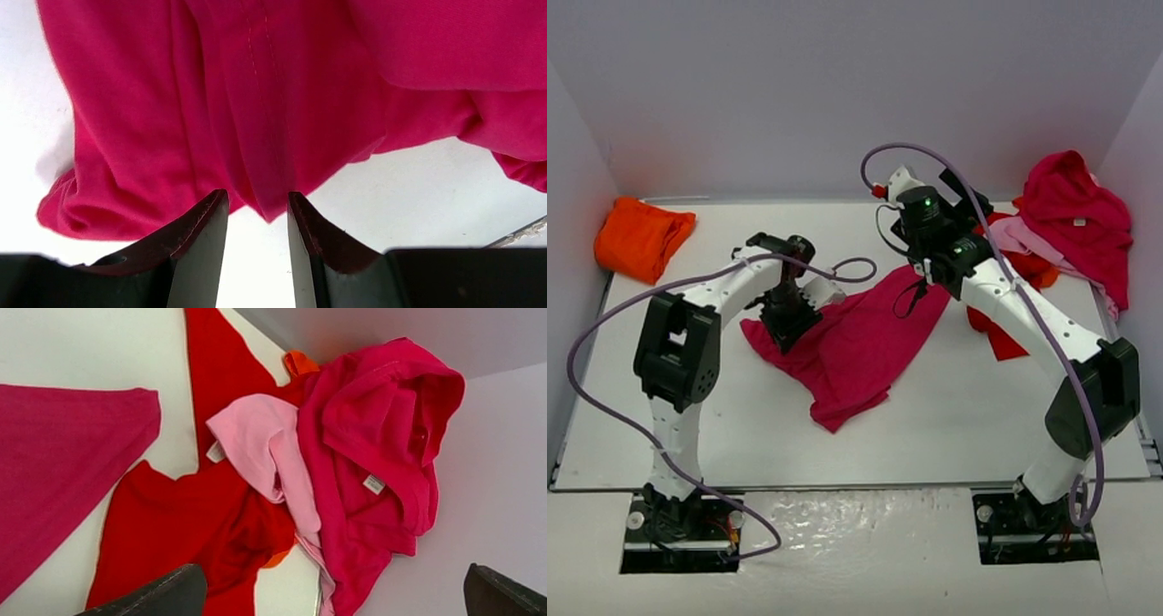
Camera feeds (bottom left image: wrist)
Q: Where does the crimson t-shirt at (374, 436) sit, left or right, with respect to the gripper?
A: Right
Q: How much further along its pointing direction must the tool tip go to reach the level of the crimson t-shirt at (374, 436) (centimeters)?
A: 30.2 centimeters
